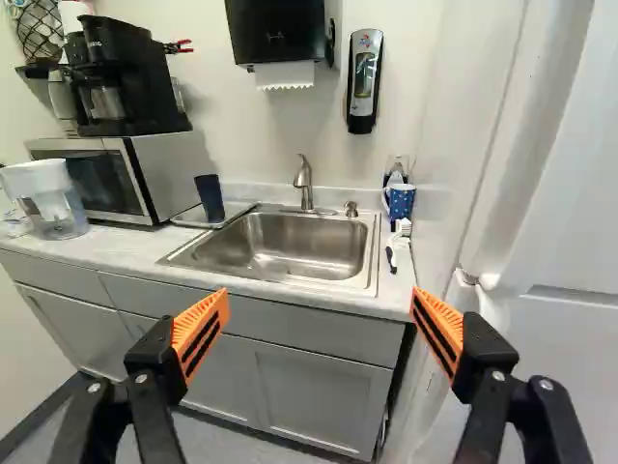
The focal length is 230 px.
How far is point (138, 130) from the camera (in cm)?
74.1
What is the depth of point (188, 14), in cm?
84.2
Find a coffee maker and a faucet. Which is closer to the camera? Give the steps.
Coffee maker: pixel (117, 72), depth ~ 73.2 cm
Faucet: pixel (301, 181), depth ~ 90.2 cm
Compare the depths: 73.2 < 90.2
Answer: coffee maker
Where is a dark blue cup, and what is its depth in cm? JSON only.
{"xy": [209, 188], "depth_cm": 84.5}
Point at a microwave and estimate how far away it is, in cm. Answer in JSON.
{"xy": [129, 179], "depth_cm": 73.8}
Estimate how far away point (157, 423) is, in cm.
8.6
